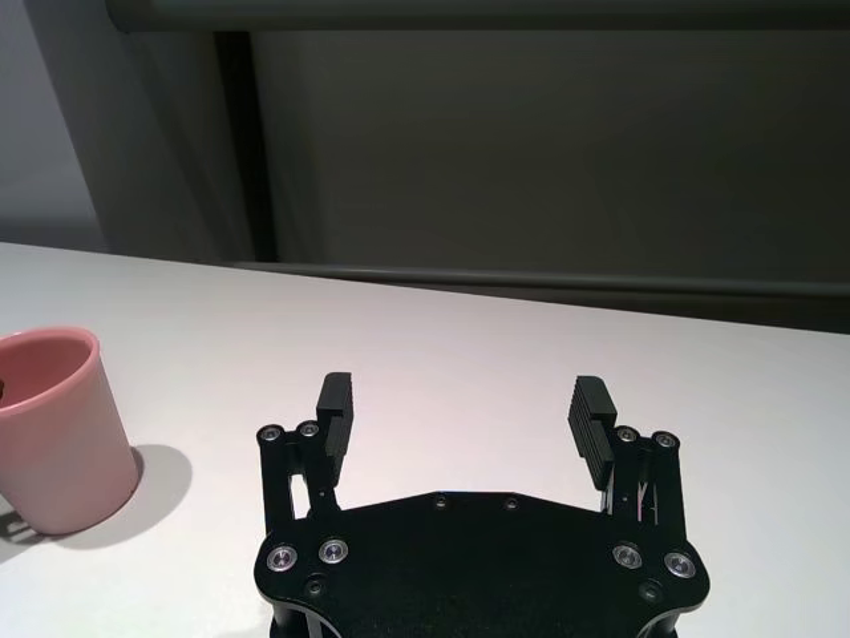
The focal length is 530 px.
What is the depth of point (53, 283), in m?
0.496
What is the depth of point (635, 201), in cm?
87.3
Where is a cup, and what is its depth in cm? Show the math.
Position in the image: (69, 472)
Edges: (69, 328), (69, 532)
Apparent size = 532 - 328 = 204 px
Physical size ≈ 10.0 cm
Distance = focal length * physical size / apparent size = 530 * 10.0 / 204 = 26.0 cm
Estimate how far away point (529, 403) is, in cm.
34.3
